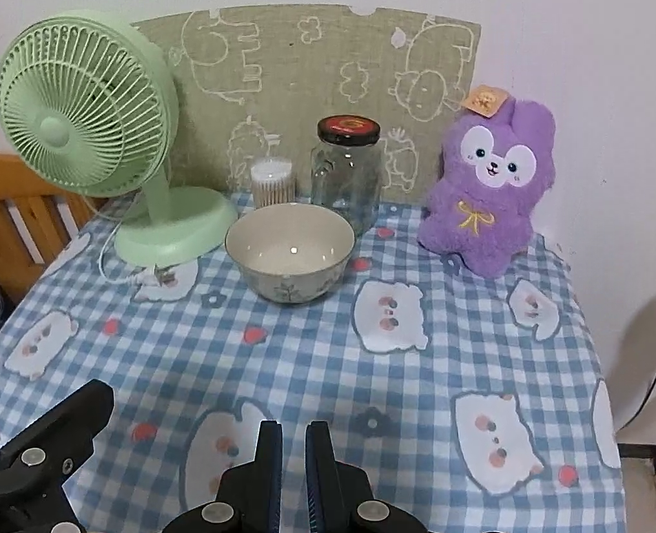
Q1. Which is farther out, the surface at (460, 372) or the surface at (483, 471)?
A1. The surface at (460, 372) is deeper.

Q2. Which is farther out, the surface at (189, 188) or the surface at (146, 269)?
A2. The surface at (189, 188) is deeper.

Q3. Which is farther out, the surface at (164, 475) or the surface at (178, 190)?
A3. The surface at (178, 190) is deeper.

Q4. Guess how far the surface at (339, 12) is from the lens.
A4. About 40.9 centimeters.

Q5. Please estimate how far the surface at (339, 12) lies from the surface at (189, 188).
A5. ~32.9 centimeters

